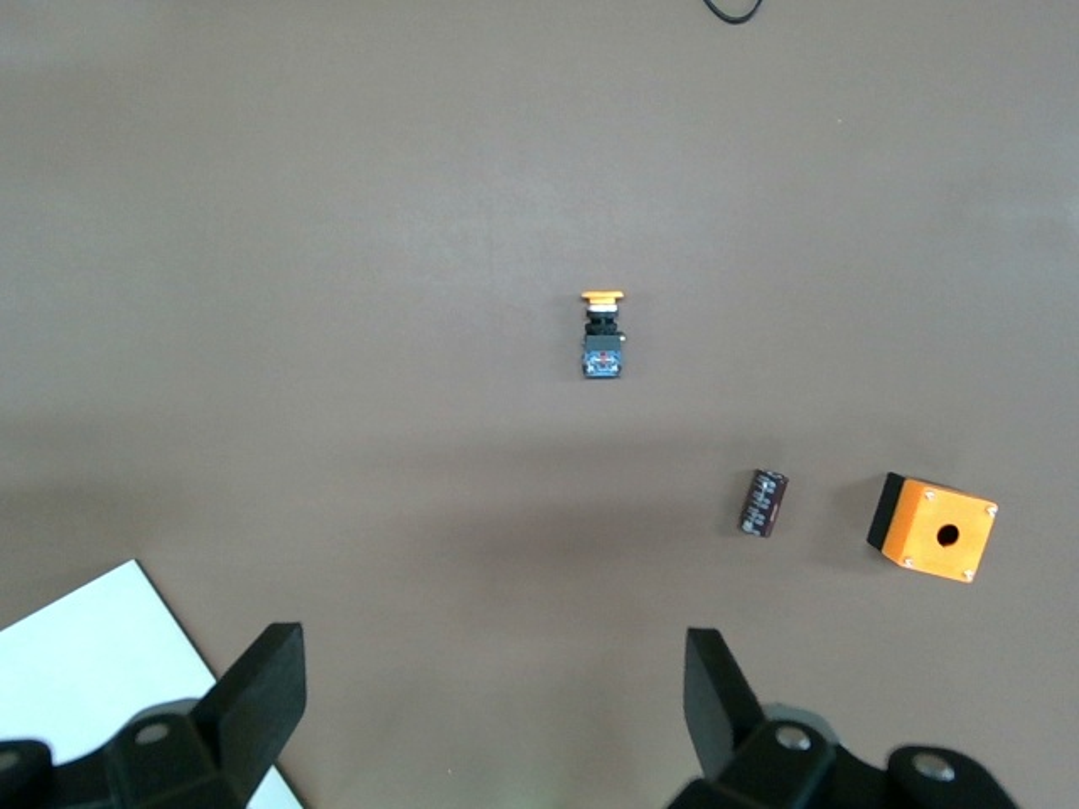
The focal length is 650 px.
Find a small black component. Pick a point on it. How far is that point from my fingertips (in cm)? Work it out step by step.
Where the fingertips would meet: pixel (500, 644), depth ≈ 16.4 cm
Small black component: pixel (769, 484), depth ≈ 62.8 cm
Ahead = object depth − fingertip depth = 62.8 − 16.4 = 46.4 cm
Right of the fingertips ≈ 22.8 cm
Down from the fingertips ≈ 1.5 cm
Straight-line distance = √(ahead² + right² + down²) = √(46.4² + 22.8² + 1.5²) = 51.7 cm
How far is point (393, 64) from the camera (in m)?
0.598
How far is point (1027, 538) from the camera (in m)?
0.659
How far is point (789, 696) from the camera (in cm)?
68.4
